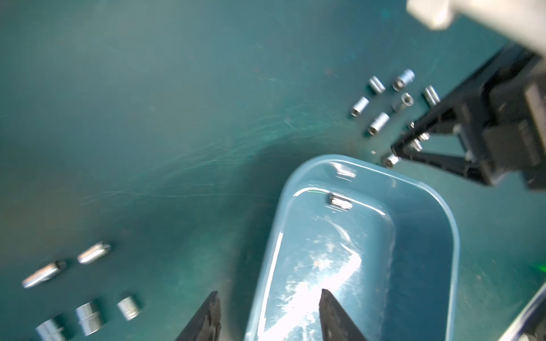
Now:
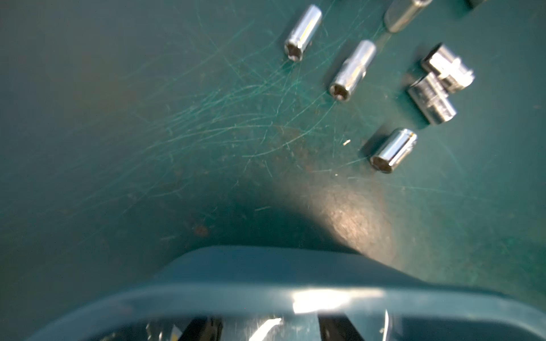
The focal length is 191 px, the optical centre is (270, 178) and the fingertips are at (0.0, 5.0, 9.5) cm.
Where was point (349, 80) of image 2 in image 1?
[376, 126]
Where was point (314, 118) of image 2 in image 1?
[360, 140]
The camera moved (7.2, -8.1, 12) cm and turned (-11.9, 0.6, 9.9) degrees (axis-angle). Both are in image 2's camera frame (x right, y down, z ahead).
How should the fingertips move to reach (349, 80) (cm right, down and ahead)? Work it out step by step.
In image 1: (376, 126)
Lens distortion: small, but non-square pixels can throw off triangulation
Depth ≈ 9.5 cm
Right of the camera ≈ 3.9 cm
Down from the camera ≈ -4.6 cm
Offset = (right, down, depth) - fingertips = (3.9, -4.6, 9.5) - (0.0, 5.0, 9.5) = (3.9, -9.6, 0.0) cm
Between the fingers? no
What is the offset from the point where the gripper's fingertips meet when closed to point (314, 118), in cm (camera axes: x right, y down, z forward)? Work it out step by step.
In image 1: (360, 140)
Lens distortion: small, but non-square pixels can throw off triangulation
Depth ≈ 10.3 cm
Right of the camera ≈ 2.4 cm
Down from the camera ≈ -3.0 cm
Offset = (right, down, depth) - fingertips = (2.4, -3.0, 10.3) - (0.0, 5.0, 9.5) = (2.4, -8.0, 0.8) cm
Between the fingers? no
